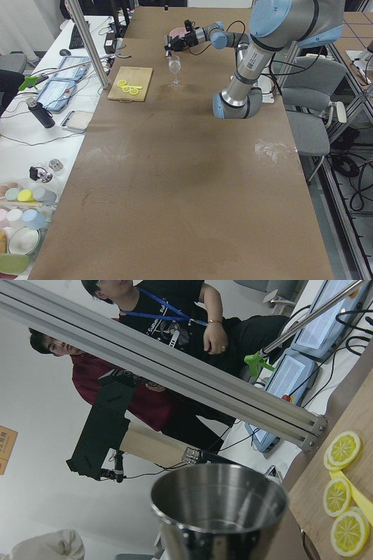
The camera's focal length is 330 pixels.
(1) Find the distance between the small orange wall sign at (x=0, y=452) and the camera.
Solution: 251.2 cm
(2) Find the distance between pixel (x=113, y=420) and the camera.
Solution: 121.2 cm
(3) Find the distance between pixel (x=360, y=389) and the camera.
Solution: 52.6 cm
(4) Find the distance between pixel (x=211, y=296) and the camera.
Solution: 153.0 cm
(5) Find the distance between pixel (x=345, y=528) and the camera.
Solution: 43.3 cm
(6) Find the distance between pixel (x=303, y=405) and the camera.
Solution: 90.4 cm
